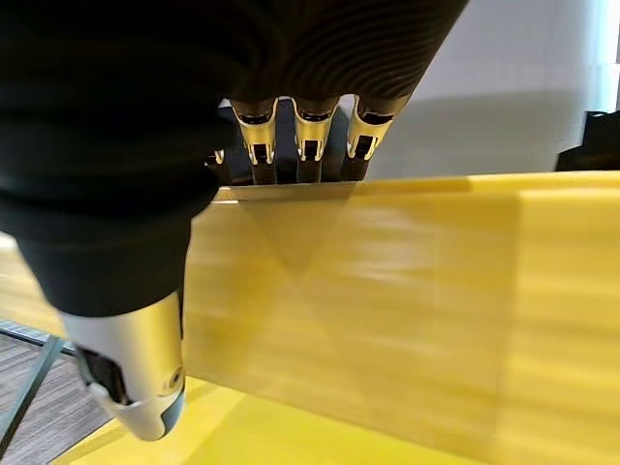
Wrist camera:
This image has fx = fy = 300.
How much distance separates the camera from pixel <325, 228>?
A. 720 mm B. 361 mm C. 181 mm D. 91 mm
D
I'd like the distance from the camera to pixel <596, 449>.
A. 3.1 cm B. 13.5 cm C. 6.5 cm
C
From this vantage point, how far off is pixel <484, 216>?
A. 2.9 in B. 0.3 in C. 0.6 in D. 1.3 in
A
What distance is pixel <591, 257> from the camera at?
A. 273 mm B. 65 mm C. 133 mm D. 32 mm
B
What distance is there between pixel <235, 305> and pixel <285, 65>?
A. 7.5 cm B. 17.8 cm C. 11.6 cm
A
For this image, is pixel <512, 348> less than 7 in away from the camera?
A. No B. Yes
B
